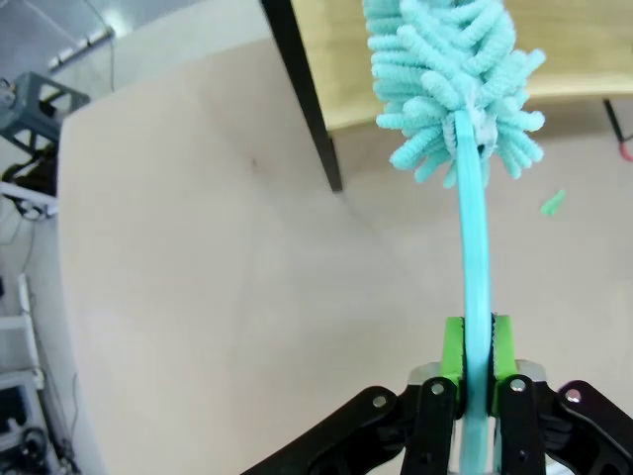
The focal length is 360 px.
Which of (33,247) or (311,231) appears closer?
(311,231)

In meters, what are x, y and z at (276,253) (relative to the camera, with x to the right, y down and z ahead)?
(-0.052, -0.002, 0.391)

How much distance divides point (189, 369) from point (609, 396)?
21.56 inches

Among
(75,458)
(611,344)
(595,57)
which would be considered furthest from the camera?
(75,458)

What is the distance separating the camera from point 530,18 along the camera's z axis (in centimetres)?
20.8

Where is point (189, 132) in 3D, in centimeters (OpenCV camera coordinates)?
(-16.9, -15.5, 41.1)

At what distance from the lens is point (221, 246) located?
397 millimetres

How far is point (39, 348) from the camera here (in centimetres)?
147.0

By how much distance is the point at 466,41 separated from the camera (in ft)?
0.41

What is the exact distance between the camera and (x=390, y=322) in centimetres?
37.4

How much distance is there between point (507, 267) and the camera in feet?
1.20

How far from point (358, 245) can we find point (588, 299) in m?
0.30

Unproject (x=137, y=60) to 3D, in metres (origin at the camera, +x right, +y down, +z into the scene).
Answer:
(-0.969, -1.013, 1.496)

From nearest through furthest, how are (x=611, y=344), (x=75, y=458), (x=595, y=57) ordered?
(x=595, y=57) → (x=611, y=344) → (x=75, y=458)

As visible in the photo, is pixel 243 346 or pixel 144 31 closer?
pixel 243 346

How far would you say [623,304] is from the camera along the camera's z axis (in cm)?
35.4

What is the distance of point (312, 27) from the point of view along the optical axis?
0.731 feet

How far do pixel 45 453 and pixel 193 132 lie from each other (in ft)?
6.49

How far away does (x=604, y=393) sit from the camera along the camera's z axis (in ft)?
1.13

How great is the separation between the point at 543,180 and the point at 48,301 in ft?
6.78

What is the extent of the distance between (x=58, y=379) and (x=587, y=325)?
2.12 m

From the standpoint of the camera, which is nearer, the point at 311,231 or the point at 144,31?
the point at 311,231

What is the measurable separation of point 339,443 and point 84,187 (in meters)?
0.50
